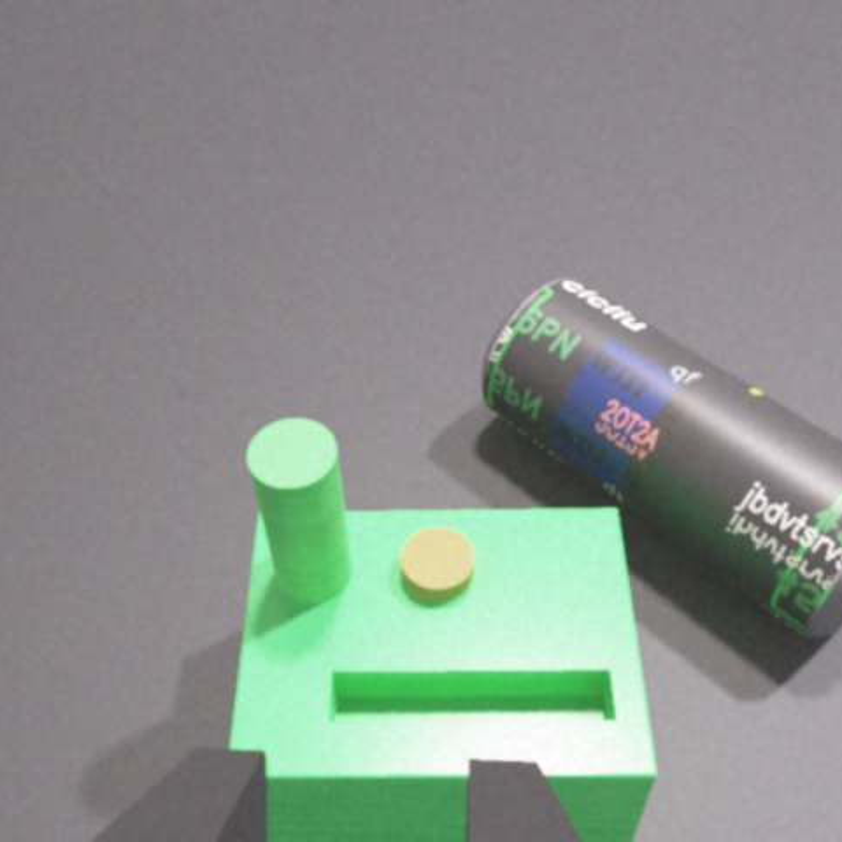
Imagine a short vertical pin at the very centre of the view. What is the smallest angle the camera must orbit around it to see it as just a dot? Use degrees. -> 41
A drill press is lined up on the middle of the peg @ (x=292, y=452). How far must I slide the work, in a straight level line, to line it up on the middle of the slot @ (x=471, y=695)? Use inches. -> 2
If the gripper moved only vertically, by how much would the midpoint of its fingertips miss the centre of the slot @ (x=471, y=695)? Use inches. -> 3
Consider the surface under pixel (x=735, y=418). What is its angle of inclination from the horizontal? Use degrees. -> 4
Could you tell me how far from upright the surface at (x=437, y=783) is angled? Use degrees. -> 2
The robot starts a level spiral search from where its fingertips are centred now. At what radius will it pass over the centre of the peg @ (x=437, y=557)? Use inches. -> 4
